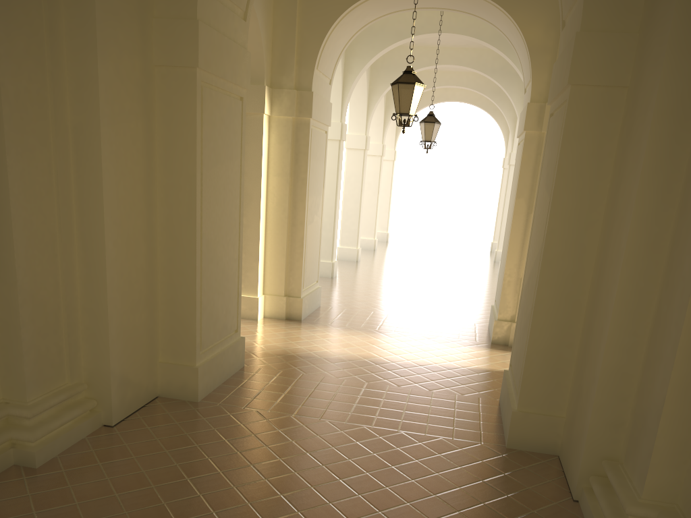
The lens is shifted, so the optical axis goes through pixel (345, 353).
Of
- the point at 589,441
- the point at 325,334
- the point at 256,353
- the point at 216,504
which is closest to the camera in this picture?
the point at 216,504

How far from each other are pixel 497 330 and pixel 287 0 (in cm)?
653

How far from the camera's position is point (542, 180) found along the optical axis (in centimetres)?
648

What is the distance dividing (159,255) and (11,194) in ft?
6.21

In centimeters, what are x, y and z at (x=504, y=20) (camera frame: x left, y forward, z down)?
(-260, 965, -543)

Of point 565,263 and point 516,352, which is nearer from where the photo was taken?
point 565,263

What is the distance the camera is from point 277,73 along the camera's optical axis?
9995 mm

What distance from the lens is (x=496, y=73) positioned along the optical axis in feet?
57.5

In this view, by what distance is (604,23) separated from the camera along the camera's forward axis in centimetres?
514

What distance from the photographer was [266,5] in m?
9.42

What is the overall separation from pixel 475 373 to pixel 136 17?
6100mm

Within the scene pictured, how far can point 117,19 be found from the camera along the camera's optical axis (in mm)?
5300

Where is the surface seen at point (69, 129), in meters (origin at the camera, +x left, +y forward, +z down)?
(2.48, 5.30, -2.01)

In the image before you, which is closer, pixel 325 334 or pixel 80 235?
pixel 80 235

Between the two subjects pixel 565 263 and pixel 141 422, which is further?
pixel 141 422

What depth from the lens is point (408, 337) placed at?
10.5m

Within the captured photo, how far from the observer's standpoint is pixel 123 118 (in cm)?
558

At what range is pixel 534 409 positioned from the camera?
6.16m

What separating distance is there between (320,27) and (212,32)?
434cm

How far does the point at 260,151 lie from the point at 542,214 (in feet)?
18.6

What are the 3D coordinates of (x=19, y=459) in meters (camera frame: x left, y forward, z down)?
(2.85, 5.16, 0.93)

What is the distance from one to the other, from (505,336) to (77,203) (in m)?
7.36

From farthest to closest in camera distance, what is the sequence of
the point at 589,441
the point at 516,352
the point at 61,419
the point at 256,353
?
the point at 256,353, the point at 516,352, the point at 61,419, the point at 589,441
